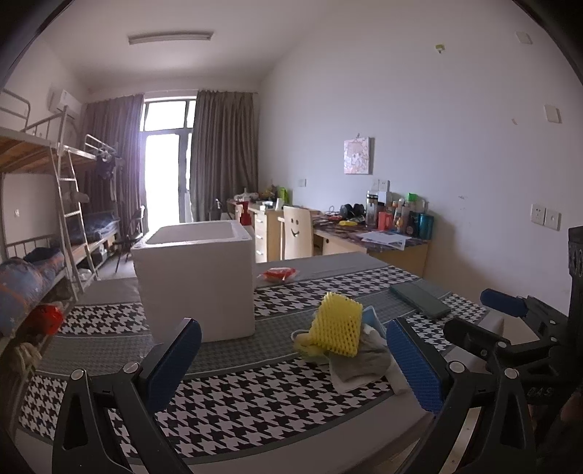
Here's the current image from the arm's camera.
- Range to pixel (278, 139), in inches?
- 114.1 inches
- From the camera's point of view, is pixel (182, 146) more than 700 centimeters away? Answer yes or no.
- No
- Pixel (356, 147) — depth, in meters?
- 1.604 meters
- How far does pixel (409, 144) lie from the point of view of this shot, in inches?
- 46.8 inches
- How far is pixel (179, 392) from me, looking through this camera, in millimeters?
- 213 millimeters
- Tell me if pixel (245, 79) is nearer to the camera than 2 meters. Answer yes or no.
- No
